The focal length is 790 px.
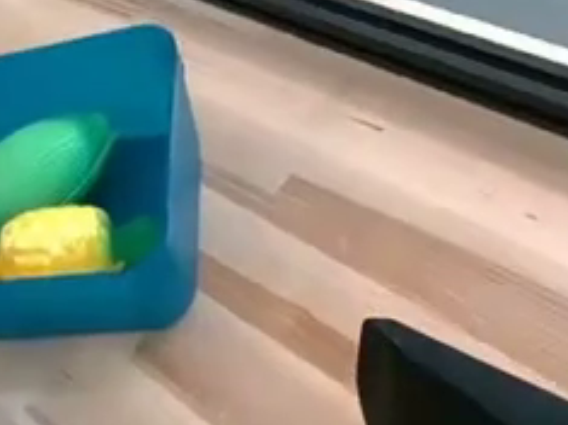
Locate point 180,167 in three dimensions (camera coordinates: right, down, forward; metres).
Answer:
(-0.045, -0.019, 0.332)

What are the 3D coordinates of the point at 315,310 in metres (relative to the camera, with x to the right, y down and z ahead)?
(0.011, 0.040, 0.336)

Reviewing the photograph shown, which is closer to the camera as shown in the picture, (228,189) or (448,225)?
(448,225)

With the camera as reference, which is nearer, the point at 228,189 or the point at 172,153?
the point at 172,153

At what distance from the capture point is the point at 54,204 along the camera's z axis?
351 millimetres

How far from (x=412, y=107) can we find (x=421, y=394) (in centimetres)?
30.1

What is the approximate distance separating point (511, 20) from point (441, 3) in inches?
5.15

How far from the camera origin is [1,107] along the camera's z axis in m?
0.378

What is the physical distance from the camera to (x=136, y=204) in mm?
377

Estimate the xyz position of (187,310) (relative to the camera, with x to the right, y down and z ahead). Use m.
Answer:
(-0.043, 0.042, 0.341)

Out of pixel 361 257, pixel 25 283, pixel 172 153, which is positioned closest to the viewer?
pixel 25 283

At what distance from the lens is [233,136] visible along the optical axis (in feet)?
1.287

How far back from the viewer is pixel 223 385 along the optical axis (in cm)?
32.4

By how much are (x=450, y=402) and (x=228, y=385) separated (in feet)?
0.805

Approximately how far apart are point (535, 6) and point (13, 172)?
1.369m

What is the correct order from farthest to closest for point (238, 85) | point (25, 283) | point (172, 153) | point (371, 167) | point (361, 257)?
point (238, 85) → point (371, 167) → point (361, 257) → point (172, 153) → point (25, 283)

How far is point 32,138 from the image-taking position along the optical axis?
356 millimetres

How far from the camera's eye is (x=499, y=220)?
345 mm

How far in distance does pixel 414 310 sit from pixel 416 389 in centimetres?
23.9

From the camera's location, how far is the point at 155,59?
358 mm

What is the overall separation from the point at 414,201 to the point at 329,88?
0.077 m

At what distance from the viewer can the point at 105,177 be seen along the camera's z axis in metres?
0.388

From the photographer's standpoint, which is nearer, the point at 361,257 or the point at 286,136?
the point at 361,257
